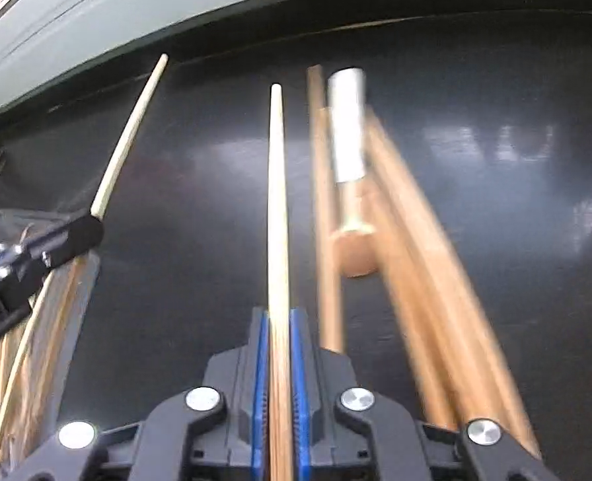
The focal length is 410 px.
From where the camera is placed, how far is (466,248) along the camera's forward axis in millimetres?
197

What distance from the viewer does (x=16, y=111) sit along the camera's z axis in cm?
52.7

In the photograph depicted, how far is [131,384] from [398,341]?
7.09 inches

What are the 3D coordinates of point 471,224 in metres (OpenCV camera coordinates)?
(0.093, -0.008, 0.200)

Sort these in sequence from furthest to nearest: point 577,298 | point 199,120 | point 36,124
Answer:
point 36,124 > point 199,120 > point 577,298

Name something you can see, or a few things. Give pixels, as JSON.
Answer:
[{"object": "glass dish", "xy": [82, 291]}]

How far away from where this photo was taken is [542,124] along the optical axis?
7.90 inches

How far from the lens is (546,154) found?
0.635 ft

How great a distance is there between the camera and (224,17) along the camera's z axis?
31.5cm

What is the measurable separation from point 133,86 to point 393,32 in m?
0.29

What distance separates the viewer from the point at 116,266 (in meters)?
0.30

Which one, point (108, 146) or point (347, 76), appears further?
point (108, 146)

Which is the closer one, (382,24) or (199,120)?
(382,24)

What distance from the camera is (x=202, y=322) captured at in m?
0.25

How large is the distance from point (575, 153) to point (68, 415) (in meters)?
0.40

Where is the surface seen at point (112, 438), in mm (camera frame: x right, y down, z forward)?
(-37, 41, 70)

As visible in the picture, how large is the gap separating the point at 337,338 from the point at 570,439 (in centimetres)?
13.3

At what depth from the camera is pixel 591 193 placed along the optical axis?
17.5 cm
